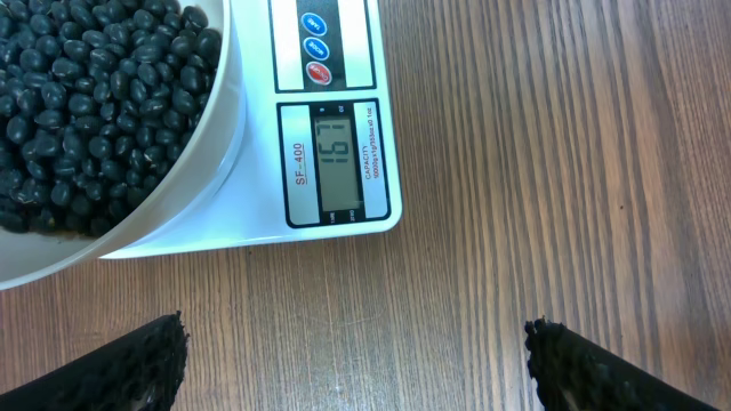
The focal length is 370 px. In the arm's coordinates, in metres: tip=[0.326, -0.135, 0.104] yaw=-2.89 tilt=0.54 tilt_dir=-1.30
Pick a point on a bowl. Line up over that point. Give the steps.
Bowl: pixel (37, 255)
Spot straight below the gripper: (368, 281)
Gap right in the picture: about -0.135 m
Gap up in the picture: about 0.017 m
Picture right, in the arm's axes = (cos(yaw), sin(yaw)) = (cos(-2.89), sin(-2.89)) = (-0.969, -0.249)
Picture up, in the arm's axes = (-sin(yaw), cos(yaw)) = (0.249, -0.969)
Move = gap right * picture right + gap up * picture up = -0.135 * (-0.969, -0.249) + 0.017 * (0.249, -0.969) = (0.135, 0.017) m
New position = tip + move = (0.326, -0.135) + (0.135, 0.017) = (0.461, -0.118) m
Length of the move = sqrt(0.135^2 + 0.017^2) = 0.136 m
Lined up before moving (within 0.02 m)? 0.136 >= 0.02, so no
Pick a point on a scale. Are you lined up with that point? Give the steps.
Scale: pixel (311, 187)
Spot straight below the gripper: (368, 281)
Gap right in the picture: about -0.031 m
Gap up in the picture: about 0.051 m
Picture right, in the arm's axes = (cos(yaw), sin(yaw)) = (cos(-2.89), sin(-2.89)) = (-0.969, -0.249)
Picture up, in the arm's axes = (-sin(yaw), cos(yaw)) = (0.249, -0.969)
Move = gap right * picture right + gap up * picture up = -0.031 * (-0.969, -0.249) + 0.051 * (0.249, -0.969) = (0.043, -0.042) m
New position = tip + move = (0.326, -0.135) + (0.043, -0.042) = (0.369, -0.177) m
Length of the move = sqrt(0.043^2 + (-0.042)^2) = 0.060 m
Lined up (within 0.02 m)? 0.060 >= 0.02, so no
